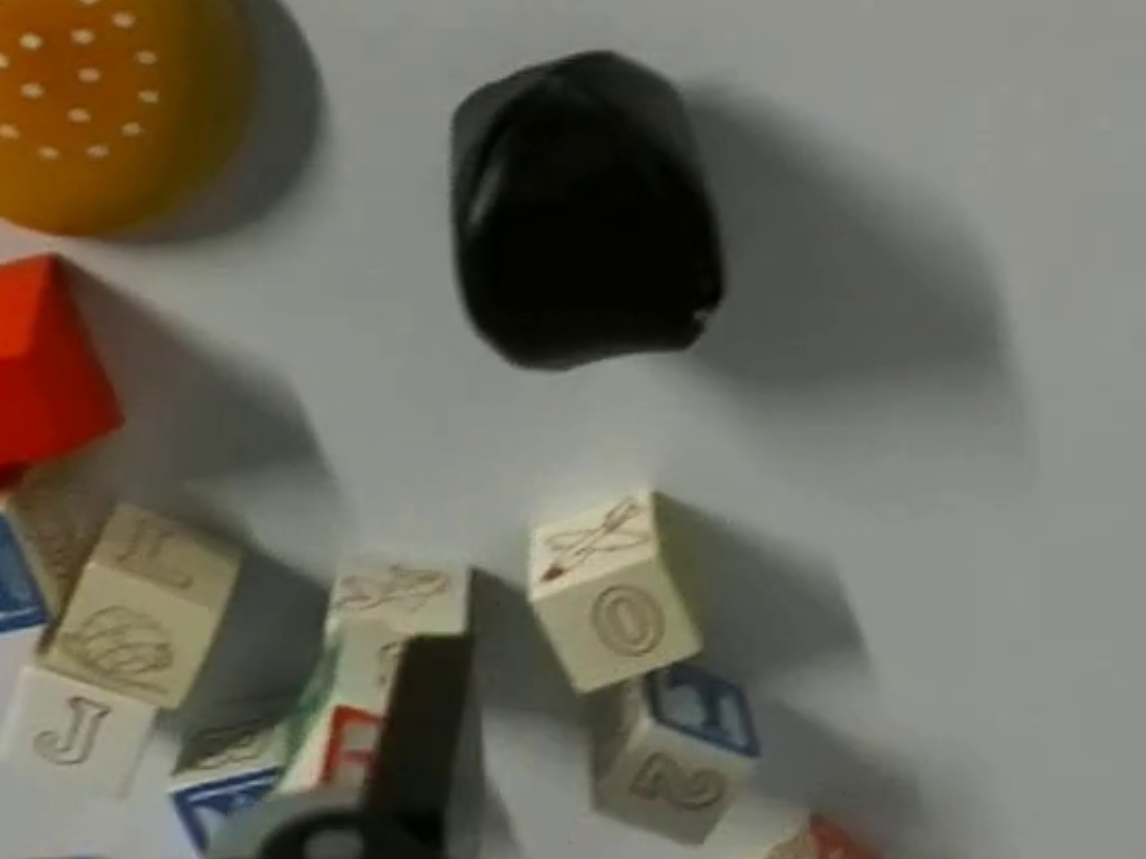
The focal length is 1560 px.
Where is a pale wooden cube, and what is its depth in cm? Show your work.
Location: (135, 638)
Opposite edges: (111, 687), (182, 525)
Apparent size = sqrt((182 - 111)^2 + (687 - 525)^2) = 177 px
True size: about 3.9 cm
Depth = focal length * true size / apparent size = 1560 * 3.9 / 177 = 34.4 cm
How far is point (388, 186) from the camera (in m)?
0.323
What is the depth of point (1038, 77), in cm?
31.8
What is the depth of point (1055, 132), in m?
0.325
